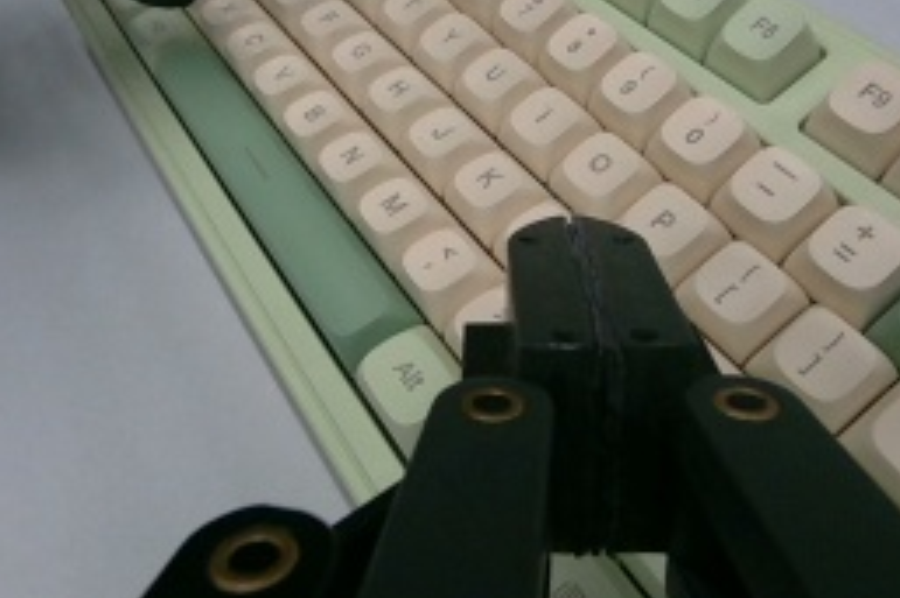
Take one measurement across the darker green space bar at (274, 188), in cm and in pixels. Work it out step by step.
Actual size: about 1.7 cm
Edges: (242, 213), (304, 167)
Apparent size = sqrt((304 - 242)^2 + (213 - 167)^2) = 77 px
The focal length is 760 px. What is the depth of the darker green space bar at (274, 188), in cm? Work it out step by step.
Distance from the camera = focal length * actual size / apparent size = 760 * 1.7 / 77 = 16.8 cm
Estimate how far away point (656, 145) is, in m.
0.153
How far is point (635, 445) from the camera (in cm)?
7.4
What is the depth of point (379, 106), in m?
0.177
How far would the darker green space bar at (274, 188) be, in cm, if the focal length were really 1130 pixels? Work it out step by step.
Distance from the camera = focal length * actual size / apparent size = 1130 * 1.7 / 77 = 24.9 cm
